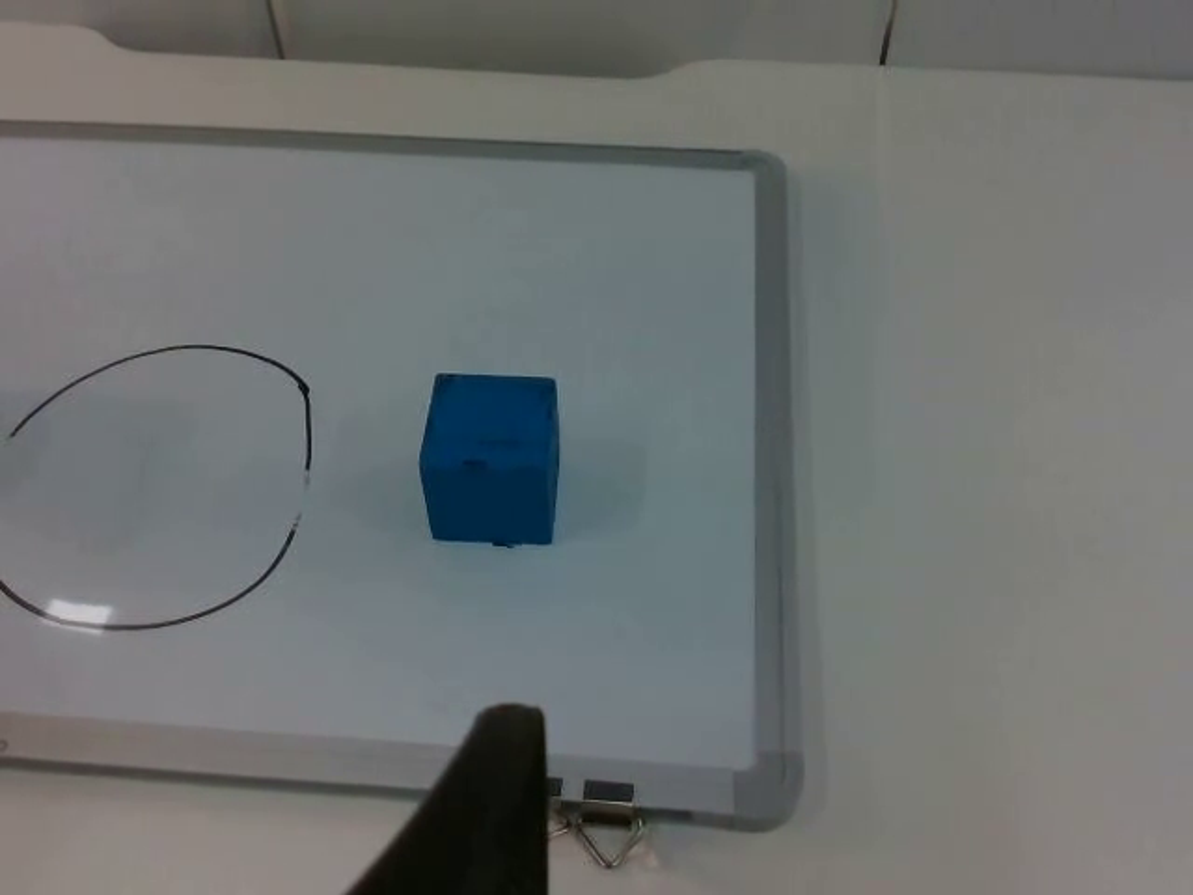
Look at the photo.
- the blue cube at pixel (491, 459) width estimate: 5.3 cm
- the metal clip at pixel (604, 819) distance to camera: 39.7 cm
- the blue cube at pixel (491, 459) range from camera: 42.6 cm
